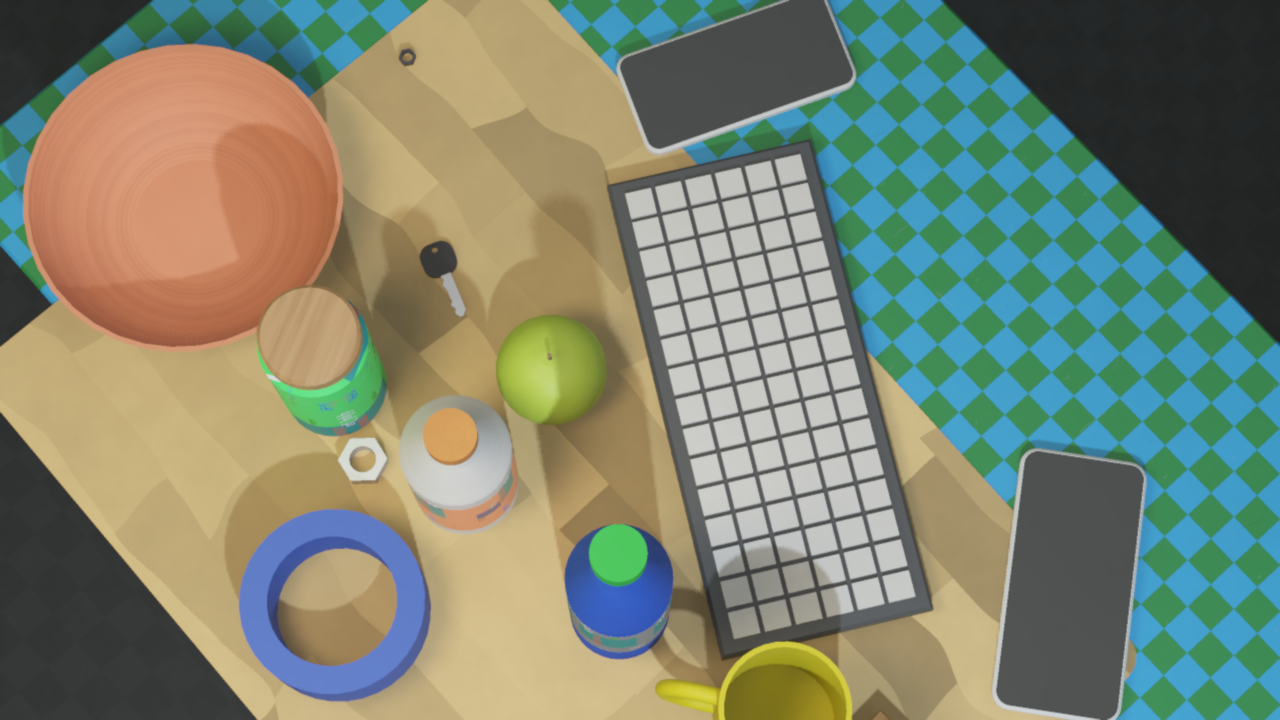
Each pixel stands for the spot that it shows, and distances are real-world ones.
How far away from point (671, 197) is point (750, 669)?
29.3cm

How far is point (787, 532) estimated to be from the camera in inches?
61.93

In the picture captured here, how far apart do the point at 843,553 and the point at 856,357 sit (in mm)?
121

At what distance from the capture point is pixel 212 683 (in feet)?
7.772

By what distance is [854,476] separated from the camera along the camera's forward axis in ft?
5.186

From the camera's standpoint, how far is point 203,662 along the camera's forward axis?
7.785ft

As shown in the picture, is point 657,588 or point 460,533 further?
point 460,533

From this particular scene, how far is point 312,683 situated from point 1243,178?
127.5cm

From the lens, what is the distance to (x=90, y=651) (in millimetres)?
2375

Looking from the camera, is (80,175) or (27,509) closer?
(80,175)

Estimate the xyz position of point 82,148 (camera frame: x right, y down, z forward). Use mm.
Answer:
(-342, -130, 1607)

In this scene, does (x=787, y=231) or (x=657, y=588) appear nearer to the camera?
(x=657, y=588)

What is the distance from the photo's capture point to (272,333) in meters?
1.467

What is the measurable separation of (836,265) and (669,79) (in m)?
0.159

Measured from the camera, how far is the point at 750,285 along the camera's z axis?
1607 mm

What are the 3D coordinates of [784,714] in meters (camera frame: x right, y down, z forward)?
(0.086, 0.211, 1.559)

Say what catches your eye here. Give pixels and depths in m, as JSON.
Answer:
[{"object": "keyboard", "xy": [768, 400], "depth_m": 1.591}]

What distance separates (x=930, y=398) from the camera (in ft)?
5.272
